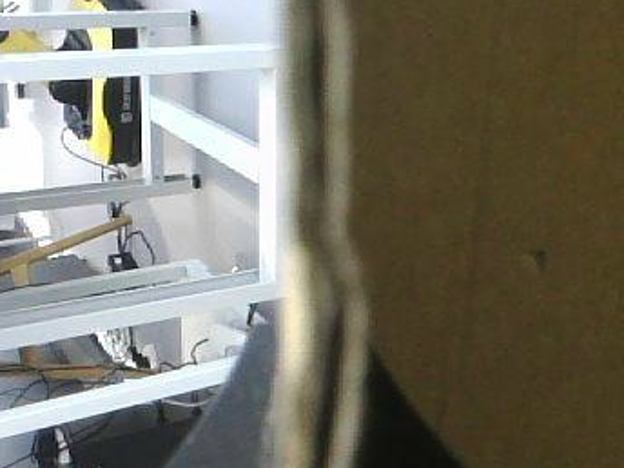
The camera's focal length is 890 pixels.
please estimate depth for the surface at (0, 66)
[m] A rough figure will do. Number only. 1.57
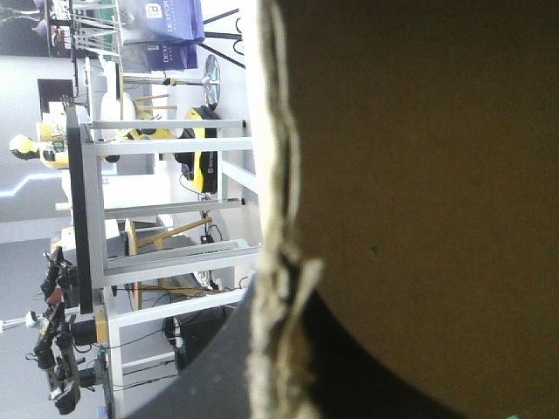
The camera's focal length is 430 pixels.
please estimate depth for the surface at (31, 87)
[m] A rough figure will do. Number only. 4.11
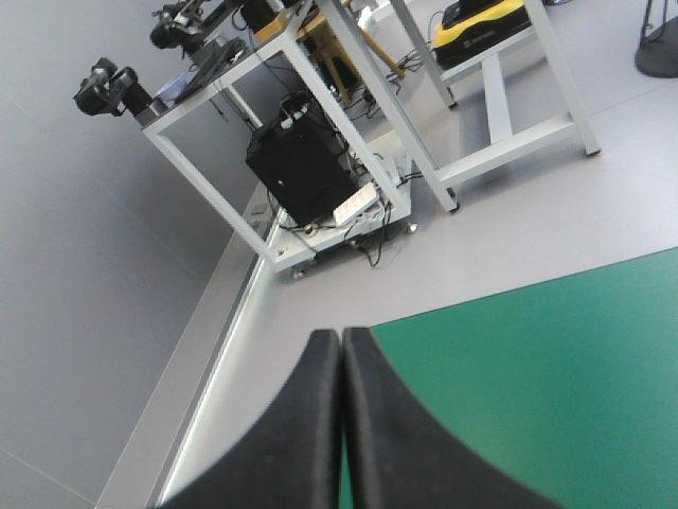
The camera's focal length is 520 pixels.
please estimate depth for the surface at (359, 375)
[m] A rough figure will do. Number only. 0.09
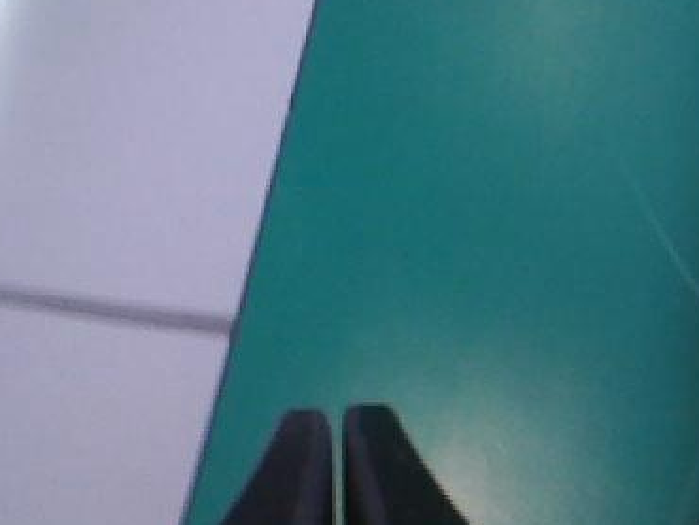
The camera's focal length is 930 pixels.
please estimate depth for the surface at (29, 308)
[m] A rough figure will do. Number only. 0.44
